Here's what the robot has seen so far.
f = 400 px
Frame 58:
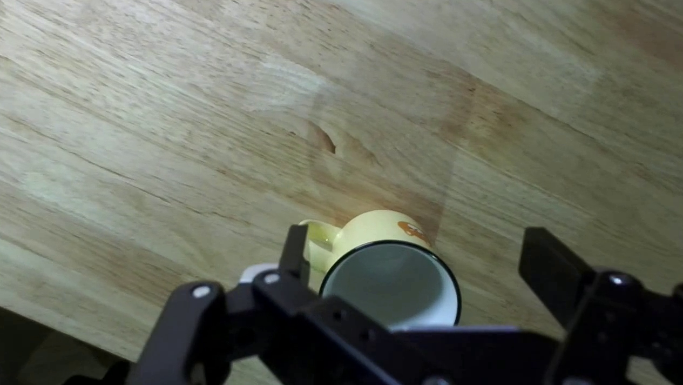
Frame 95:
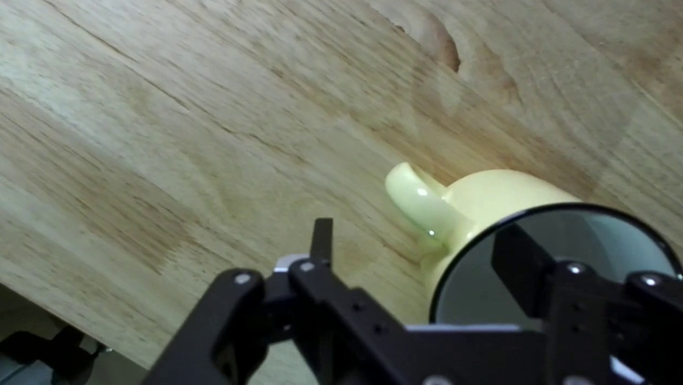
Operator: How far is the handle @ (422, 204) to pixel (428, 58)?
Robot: around 92 mm
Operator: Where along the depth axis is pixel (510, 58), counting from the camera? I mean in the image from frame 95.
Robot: around 207 mm
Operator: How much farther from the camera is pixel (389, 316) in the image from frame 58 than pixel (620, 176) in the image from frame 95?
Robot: 103 mm
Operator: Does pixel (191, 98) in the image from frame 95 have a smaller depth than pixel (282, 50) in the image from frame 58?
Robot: yes
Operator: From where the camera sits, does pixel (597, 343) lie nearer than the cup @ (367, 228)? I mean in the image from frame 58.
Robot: yes
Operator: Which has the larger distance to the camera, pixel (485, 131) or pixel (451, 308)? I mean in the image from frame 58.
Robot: pixel (485, 131)
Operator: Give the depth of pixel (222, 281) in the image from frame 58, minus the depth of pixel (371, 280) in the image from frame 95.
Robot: 115 mm
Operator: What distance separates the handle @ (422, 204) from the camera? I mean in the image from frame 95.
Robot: around 158 mm
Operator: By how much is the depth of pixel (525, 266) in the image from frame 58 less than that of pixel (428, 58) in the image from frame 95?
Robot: 51 mm
